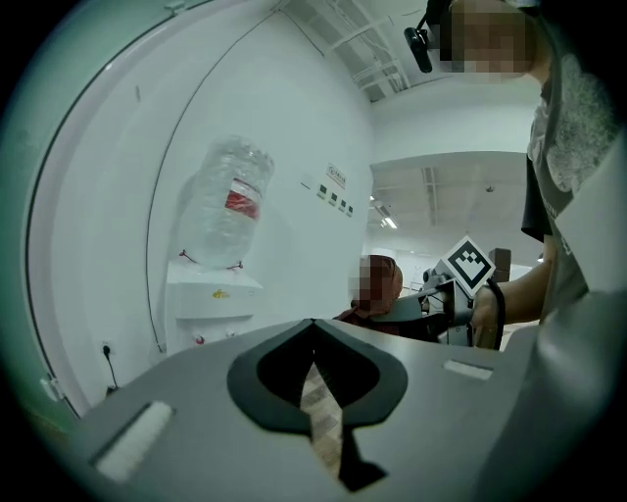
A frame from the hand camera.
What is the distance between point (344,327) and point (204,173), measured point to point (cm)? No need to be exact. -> Around 54 centimetres.
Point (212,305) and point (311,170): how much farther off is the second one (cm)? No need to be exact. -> Around 57 centimetres.
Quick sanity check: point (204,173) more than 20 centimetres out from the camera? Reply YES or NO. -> YES.
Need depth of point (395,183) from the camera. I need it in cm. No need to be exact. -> Around 328 centimetres.
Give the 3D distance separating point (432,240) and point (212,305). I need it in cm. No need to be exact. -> Around 646 centimetres.
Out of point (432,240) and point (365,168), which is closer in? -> Point (365,168).
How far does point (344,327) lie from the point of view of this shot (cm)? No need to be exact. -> Around 9 centimetres.
